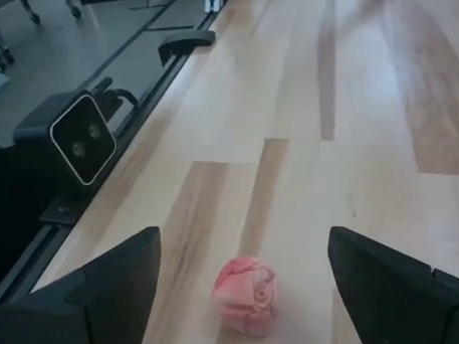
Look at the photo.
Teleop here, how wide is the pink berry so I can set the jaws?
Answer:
2.3 cm.
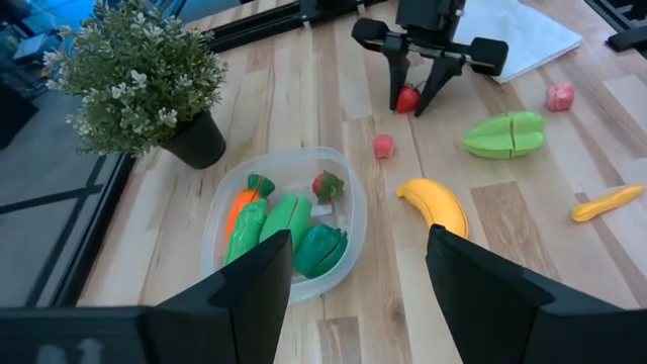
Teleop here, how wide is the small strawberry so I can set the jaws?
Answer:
3.1 cm.
